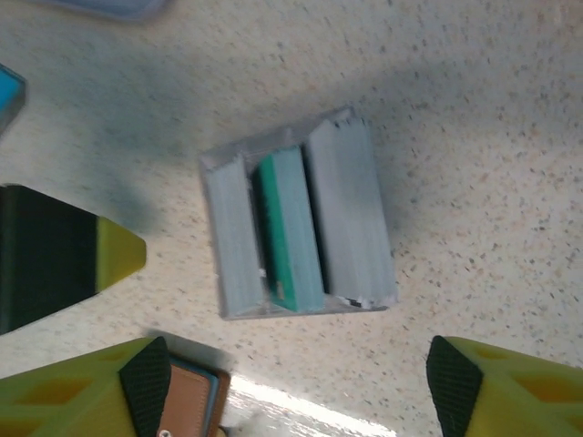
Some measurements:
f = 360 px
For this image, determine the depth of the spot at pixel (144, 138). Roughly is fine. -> approximately 28 cm
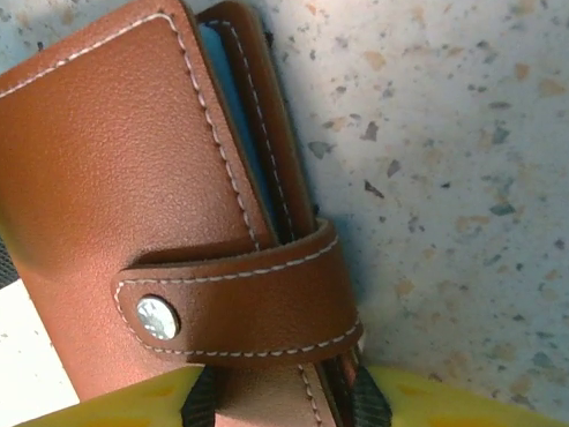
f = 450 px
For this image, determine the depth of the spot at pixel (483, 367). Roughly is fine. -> approximately 8 cm
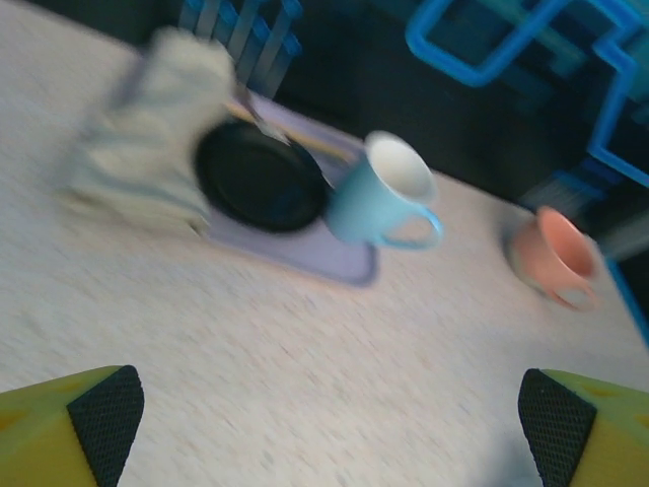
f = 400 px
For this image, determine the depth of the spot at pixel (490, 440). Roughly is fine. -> approximately 41 cm
